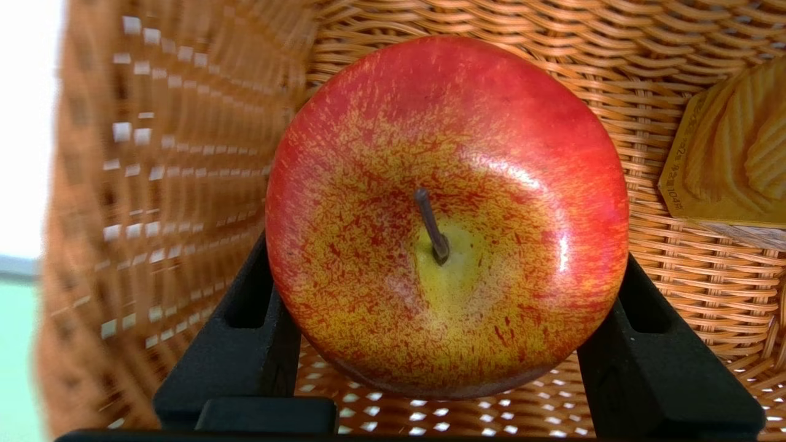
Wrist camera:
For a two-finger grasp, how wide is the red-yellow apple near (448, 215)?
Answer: 6.6 cm
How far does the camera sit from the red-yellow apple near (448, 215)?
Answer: 6.9 cm
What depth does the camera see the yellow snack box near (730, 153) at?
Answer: 13.4 cm
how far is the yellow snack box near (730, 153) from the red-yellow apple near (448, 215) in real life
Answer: 12.5 cm
